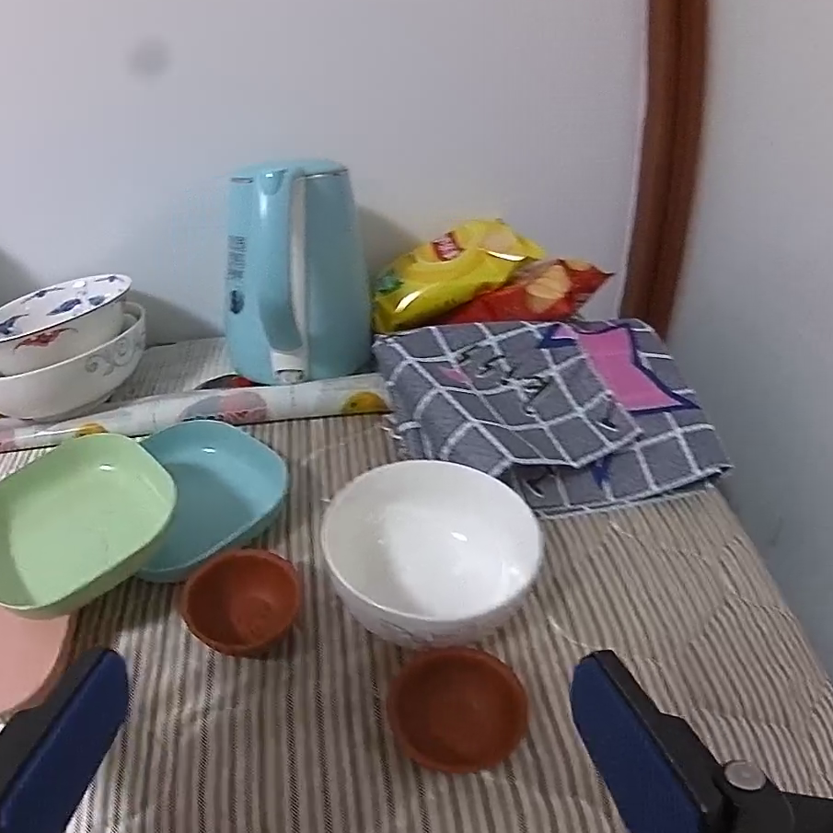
Input: For grasp planning, which is the physically smaller object: the small brown bowl @ column 238, row 602 or the blue kettle @ column 295, row 258?
Output: the small brown bowl
Input: Within the camera frame, is the teal plate @ column 228, row 478 situated up or down from the blue kettle @ column 295, row 258?
Output: down
Input: Should the small brown bowl @ column 238, row 602 be slid right or left to be centred horizontally, assuming the camera doesn't move?
Output: right
